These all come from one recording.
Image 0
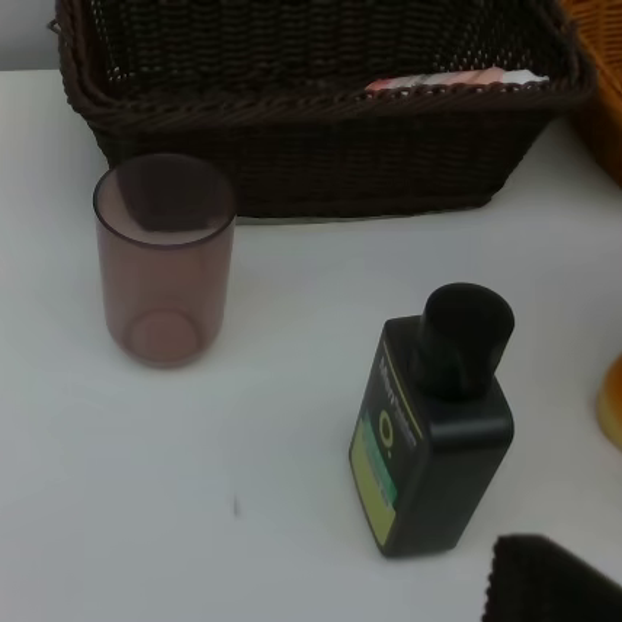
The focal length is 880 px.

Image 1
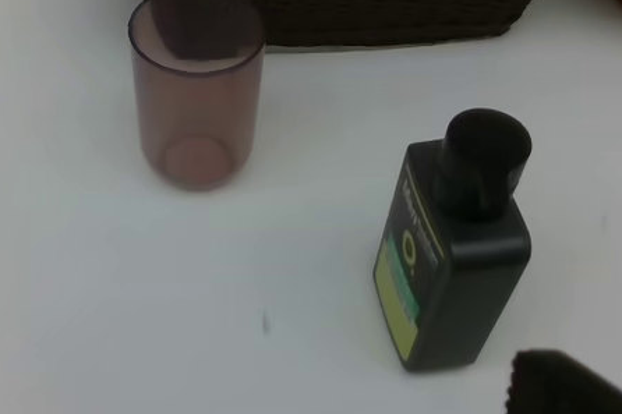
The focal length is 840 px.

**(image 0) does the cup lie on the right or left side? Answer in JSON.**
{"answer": "left"}

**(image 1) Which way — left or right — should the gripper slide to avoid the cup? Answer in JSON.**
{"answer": "right"}

